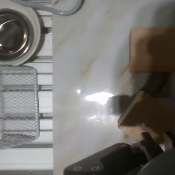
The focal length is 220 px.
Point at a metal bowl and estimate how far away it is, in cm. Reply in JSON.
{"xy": [3, 31], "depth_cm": 33.8}
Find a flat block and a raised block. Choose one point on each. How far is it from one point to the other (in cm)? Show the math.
Flat block: at (153, 49), depth ≈ 29.1 cm
Raised block: at (146, 116), depth ≈ 29.7 cm
Offset in the image plane ≈ 8.9 cm
Depth offset = 29.7 − 29.1 = 0.6 cm
Distance = √(offset in the image plane² + depth offset²) = √(8.9² + 0.6²) = 8.9 cm
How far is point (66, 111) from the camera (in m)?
0.35
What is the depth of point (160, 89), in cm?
35.4
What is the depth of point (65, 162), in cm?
35.7
